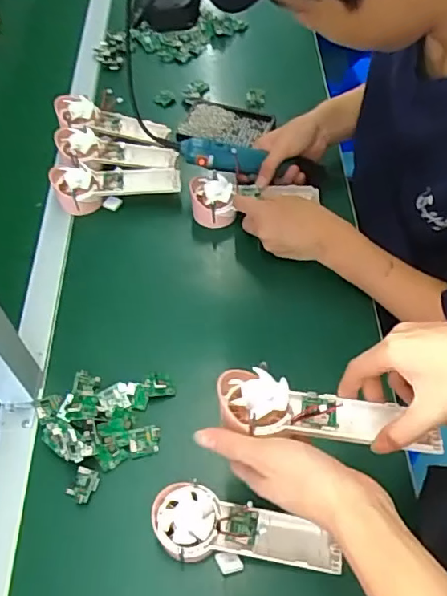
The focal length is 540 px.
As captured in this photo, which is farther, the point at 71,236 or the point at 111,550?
the point at 71,236

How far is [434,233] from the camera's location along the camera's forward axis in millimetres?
640

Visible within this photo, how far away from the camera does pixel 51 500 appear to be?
21.23 inches

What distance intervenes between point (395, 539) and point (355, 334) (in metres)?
0.396

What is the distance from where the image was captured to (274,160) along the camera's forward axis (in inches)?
28.63

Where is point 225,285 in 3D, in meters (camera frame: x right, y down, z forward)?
(0.003, -0.018, 0.748)

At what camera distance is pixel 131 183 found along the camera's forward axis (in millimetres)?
756

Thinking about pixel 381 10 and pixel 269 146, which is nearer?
pixel 381 10

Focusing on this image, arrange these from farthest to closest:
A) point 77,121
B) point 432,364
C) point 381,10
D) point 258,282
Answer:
point 77,121
point 258,282
point 381,10
point 432,364

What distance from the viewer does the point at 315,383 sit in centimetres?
71.9

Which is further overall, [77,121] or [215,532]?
[77,121]

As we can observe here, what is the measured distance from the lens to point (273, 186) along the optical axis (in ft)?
2.447

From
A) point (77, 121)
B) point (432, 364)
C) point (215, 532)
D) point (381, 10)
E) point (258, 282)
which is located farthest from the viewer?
point (77, 121)

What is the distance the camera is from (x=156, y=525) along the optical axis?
1.631 ft

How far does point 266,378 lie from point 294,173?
15.43 inches

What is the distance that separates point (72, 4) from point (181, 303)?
937 millimetres

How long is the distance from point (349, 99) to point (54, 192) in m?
0.438

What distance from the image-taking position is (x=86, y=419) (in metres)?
0.564

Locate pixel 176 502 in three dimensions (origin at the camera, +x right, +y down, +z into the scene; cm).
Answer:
(-4.3, 19.1, 50.3)

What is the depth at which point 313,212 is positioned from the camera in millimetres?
654

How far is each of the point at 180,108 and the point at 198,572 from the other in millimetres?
717

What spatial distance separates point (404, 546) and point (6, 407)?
0.450 m

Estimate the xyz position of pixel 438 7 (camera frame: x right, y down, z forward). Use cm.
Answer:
(17.3, -23.4, 43.0)
